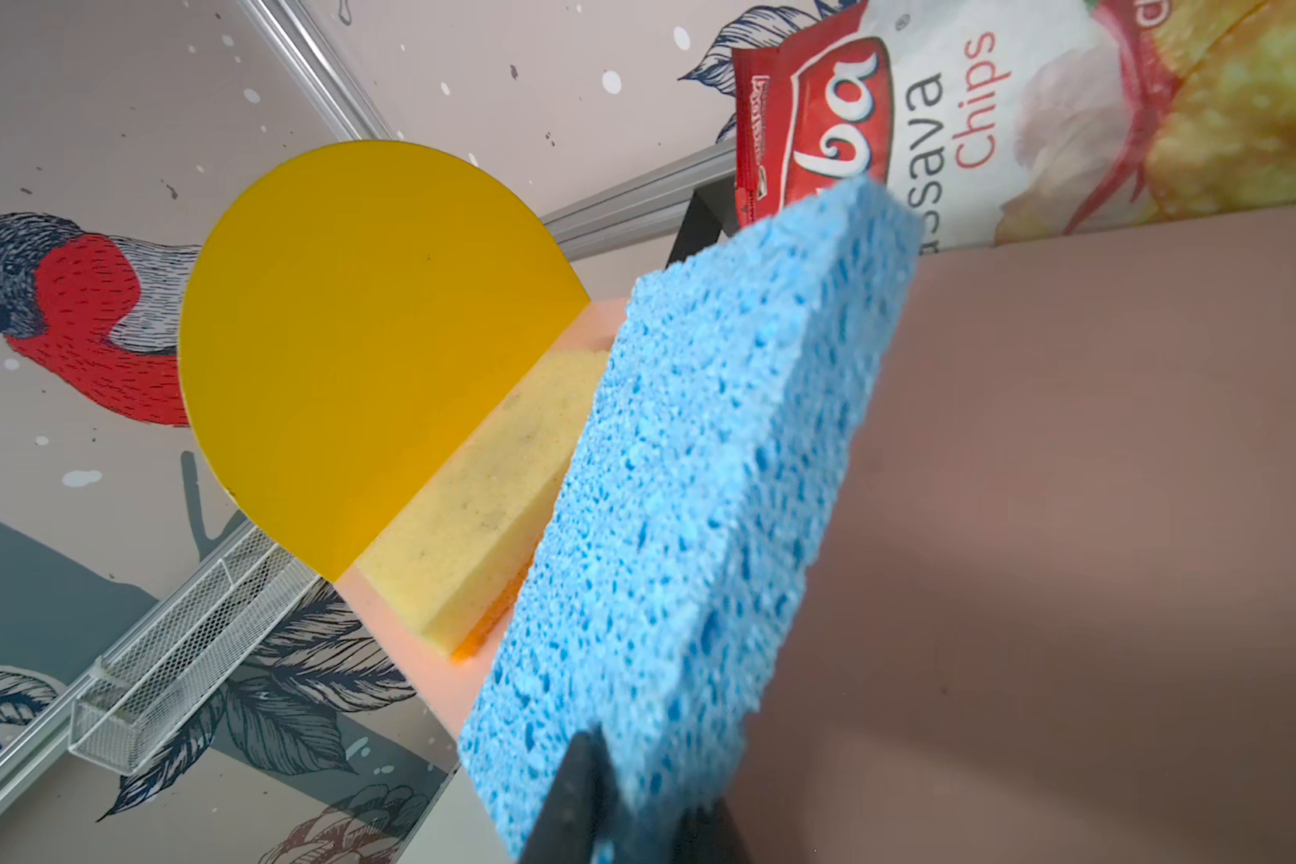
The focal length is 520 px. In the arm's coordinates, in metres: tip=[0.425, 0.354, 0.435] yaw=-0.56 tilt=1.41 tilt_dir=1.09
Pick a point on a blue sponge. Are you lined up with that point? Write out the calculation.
Blue sponge: at (663, 587)
Where the gripper would land if lowered straight down: (634, 758)
Offset right in the image ~ 0.020 m
Offset up in the image ~ 0.008 m
Image right, in the arm's axes = (cos(yaw), sin(yaw)) = (cos(-0.56), sin(-0.56)) = (0.847, -0.531)
Image up, in the arm's axes = (-sin(yaw), cos(yaw)) = (0.531, 0.847)
Move = offset right * image right + offset up * image up = 0.020 * (0.847, -0.531) + 0.008 * (0.531, 0.847) = (0.021, -0.004) m
Goal = tip + move = (0.425, 0.354) + (0.021, -0.004) = (0.446, 0.350) m
Length of the move = sqrt(0.021**2 + (-0.004)**2) = 0.021 m
Lined up (within 0.02 m)? 0.021 >= 0.02, so no
